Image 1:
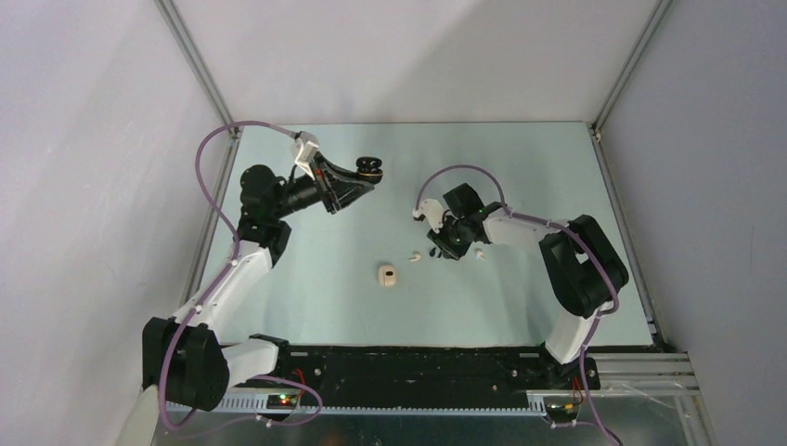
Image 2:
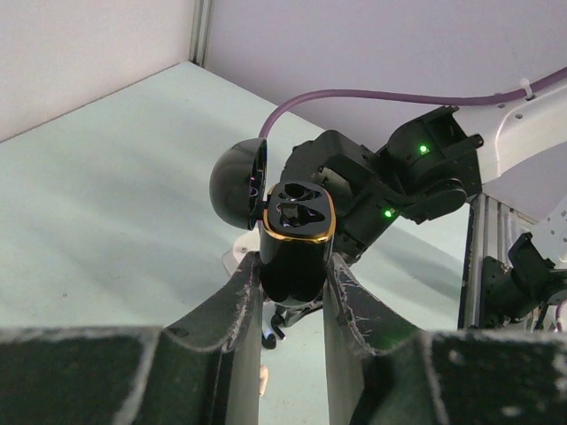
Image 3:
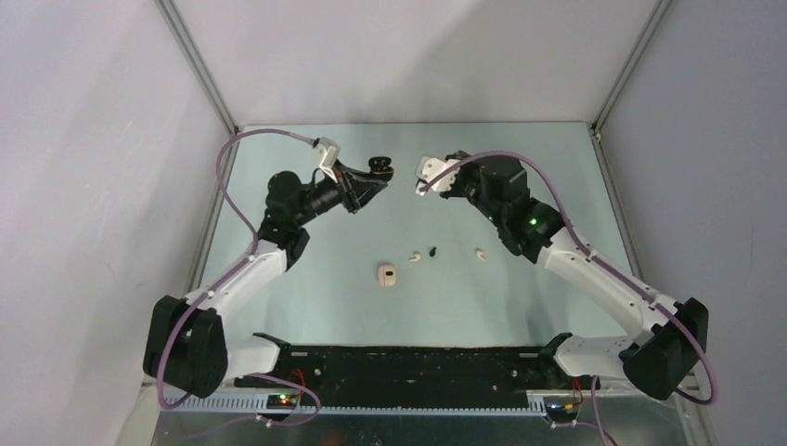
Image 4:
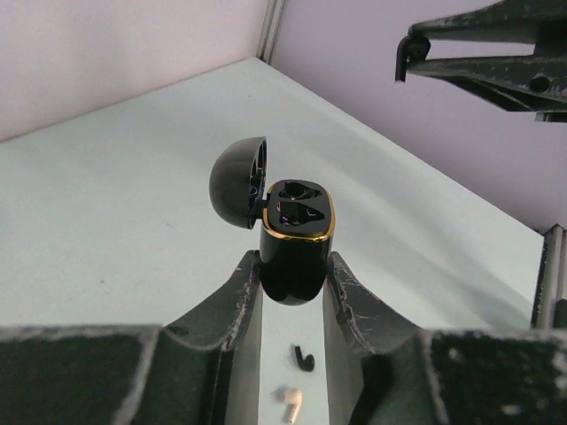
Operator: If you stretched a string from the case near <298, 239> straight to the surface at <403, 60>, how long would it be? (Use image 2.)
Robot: ~74.0 cm
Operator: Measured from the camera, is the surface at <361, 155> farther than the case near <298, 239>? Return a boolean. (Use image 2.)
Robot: true
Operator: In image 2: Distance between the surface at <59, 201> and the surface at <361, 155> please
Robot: 40.8 cm
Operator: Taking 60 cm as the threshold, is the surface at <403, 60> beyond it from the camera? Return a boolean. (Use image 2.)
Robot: true
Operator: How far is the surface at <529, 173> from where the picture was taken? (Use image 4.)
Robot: The depth is 71.0 cm.
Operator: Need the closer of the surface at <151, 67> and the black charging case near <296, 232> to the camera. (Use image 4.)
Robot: Pretty sure it's the black charging case near <296, 232>.
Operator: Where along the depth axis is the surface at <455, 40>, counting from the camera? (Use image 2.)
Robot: Somewhere near 68.6 cm.
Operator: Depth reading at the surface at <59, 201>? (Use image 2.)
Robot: 51.8 cm, roughly.
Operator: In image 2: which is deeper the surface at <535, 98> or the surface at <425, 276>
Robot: My answer is the surface at <425, 276>.
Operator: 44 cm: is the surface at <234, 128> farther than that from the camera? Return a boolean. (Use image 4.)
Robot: true
